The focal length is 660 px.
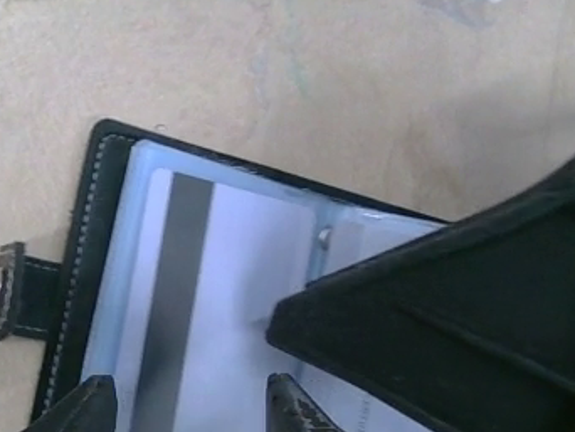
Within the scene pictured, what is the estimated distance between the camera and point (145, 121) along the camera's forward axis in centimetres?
18.7

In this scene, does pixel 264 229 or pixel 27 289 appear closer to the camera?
pixel 27 289

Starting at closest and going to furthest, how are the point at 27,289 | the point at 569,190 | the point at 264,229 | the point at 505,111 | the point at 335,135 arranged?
the point at 569,190 < the point at 27,289 < the point at 264,229 < the point at 335,135 < the point at 505,111

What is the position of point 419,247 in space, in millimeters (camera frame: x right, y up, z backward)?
(30, -8, -155)

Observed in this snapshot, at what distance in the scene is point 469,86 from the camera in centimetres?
24.2

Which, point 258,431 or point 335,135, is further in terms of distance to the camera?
point 335,135

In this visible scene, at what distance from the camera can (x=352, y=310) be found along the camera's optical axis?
16.4 centimetres

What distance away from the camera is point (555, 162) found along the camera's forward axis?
25.8 centimetres

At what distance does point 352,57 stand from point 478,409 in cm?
12.0

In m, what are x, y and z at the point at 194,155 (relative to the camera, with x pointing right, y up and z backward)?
(-0.026, 0.017, -0.183)

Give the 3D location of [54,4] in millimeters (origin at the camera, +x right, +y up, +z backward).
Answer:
(-63, 57, -178)

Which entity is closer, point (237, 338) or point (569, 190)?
point (569, 190)

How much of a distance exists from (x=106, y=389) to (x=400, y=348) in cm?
7.2

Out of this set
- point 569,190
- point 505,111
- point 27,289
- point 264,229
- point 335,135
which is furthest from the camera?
point 505,111

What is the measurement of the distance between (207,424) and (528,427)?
0.083 m

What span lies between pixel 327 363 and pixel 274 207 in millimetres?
49

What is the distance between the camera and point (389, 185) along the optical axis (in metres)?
0.224

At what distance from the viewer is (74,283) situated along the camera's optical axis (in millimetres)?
168

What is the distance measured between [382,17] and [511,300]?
116 millimetres

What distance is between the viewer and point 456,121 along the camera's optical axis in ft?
0.781

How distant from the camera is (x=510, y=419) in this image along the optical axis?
14.9 centimetres

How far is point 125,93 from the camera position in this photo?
7.29 inches
